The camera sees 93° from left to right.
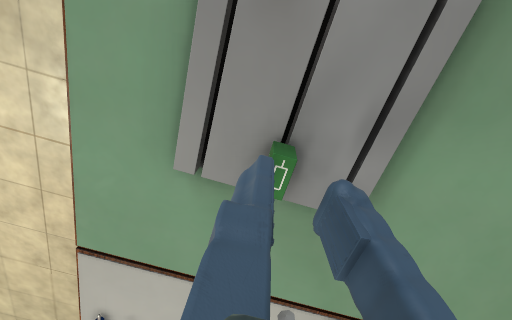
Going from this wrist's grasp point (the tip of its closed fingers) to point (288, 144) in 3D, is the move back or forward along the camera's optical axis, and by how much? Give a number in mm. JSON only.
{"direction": "forward", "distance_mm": 43}

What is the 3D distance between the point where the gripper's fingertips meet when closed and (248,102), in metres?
0.066

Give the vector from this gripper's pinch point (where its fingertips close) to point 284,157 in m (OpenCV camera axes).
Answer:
(0.012, -0.015, 0.020)

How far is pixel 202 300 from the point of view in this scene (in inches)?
2.23

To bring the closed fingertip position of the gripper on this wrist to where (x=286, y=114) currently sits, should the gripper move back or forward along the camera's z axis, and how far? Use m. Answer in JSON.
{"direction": "forward", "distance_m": 0.034}

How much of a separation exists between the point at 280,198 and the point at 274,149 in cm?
3.8

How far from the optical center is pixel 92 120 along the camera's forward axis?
0.718 feet

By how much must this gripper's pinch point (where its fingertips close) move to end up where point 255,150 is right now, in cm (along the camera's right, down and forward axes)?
(-0.8, -2.1, 4.8)

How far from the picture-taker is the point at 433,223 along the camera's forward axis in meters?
0.237

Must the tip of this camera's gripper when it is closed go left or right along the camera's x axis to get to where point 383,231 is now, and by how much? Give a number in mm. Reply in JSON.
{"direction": "right", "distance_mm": 49}

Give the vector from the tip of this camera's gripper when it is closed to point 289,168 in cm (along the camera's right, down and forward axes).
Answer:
(1.6, -0.7, 2.3)

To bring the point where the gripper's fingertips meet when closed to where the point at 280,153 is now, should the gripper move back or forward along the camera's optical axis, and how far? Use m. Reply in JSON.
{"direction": "forward", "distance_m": 0.022}

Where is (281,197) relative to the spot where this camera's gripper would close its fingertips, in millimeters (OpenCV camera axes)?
(12, 15, 34)

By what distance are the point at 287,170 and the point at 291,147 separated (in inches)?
0.93

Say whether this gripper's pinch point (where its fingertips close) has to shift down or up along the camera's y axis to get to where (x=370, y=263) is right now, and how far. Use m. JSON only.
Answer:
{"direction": "down", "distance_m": 0.029}

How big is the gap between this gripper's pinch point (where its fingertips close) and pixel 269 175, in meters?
0.028

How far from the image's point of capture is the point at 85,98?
211mm

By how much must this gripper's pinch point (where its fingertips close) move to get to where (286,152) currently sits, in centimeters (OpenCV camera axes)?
(1.5, -1.8, 2.7)

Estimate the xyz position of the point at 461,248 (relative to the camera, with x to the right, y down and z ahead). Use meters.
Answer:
(0.208, 0.090, 0.247)
